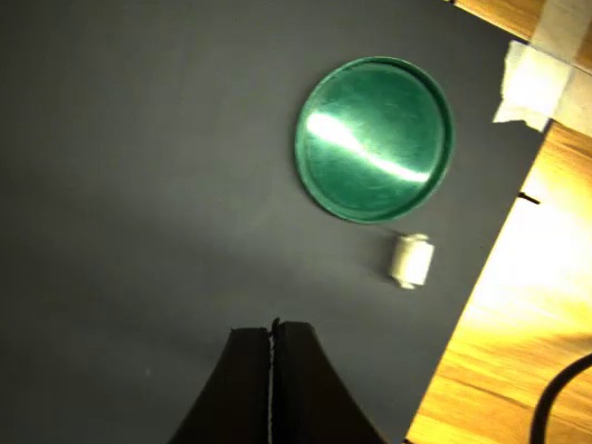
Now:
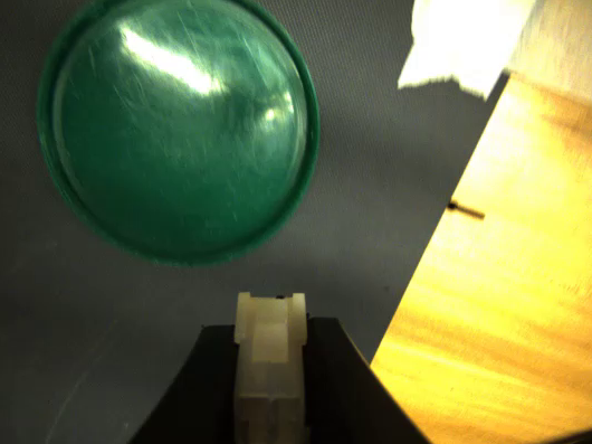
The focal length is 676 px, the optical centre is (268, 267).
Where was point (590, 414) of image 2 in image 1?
out of view
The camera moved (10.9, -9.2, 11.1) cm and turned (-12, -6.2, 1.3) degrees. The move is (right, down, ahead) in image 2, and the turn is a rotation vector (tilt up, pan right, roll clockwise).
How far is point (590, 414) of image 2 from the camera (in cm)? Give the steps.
Match in image 1: out of view, so can't triangulate
Depth by eye: about 24.6 cm
